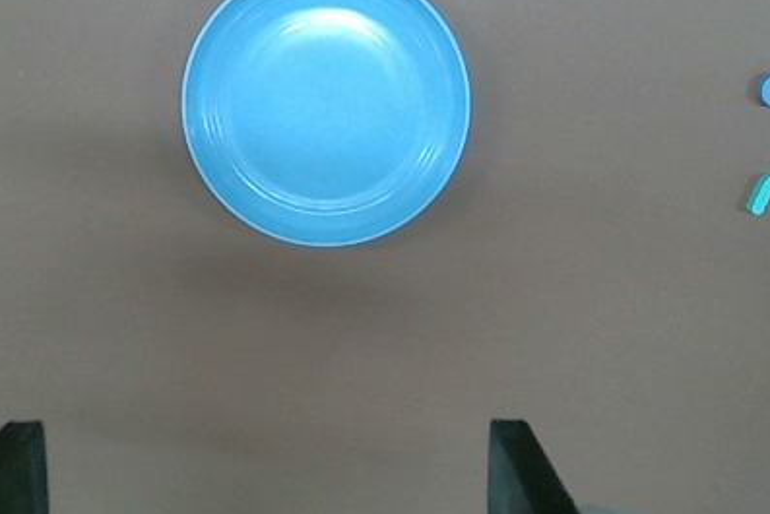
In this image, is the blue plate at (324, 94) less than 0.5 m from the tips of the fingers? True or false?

true

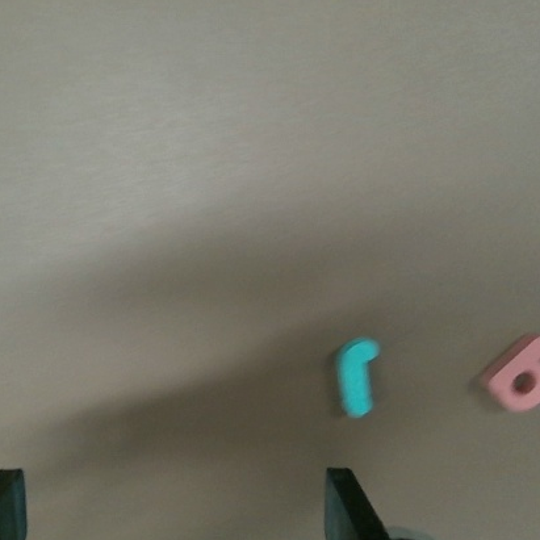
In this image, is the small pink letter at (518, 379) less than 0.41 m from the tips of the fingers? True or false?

true

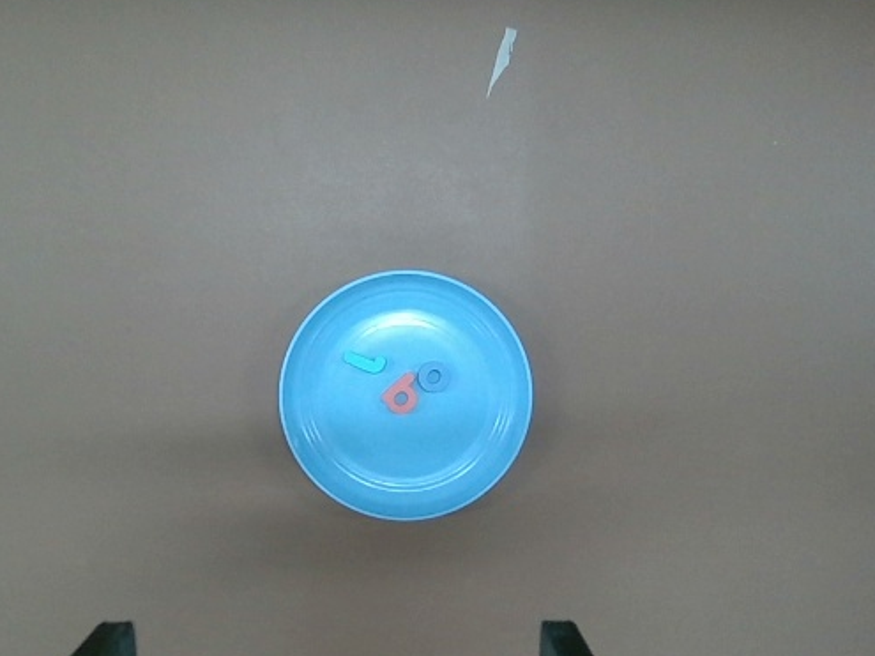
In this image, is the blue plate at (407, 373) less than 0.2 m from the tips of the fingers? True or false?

false

